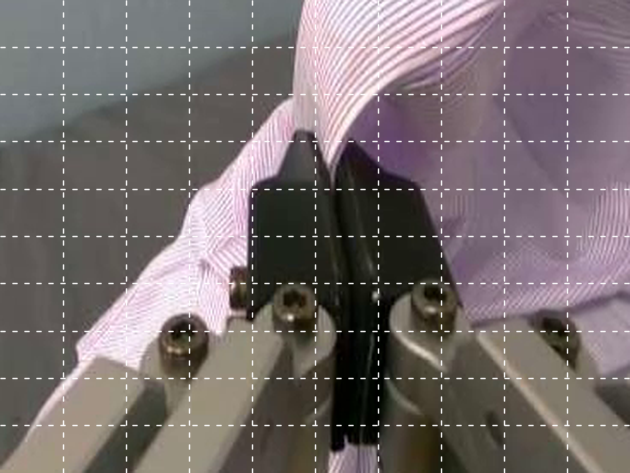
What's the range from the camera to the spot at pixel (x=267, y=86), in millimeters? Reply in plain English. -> About 507 mm from the camera.
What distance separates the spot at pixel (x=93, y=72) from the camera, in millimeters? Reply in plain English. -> It's about 552 mm away.
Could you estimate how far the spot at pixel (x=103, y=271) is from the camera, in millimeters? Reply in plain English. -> About 413 mm.
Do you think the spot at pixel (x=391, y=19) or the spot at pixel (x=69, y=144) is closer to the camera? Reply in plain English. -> That's the spot at pixel (x=391, y=19).
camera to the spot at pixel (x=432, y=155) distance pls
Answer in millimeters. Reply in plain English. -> Roughly 151 mm.
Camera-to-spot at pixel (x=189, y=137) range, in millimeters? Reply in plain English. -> Close to 484 mm.
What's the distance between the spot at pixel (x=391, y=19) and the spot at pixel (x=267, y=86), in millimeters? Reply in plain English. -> Estimated: 389 mm.
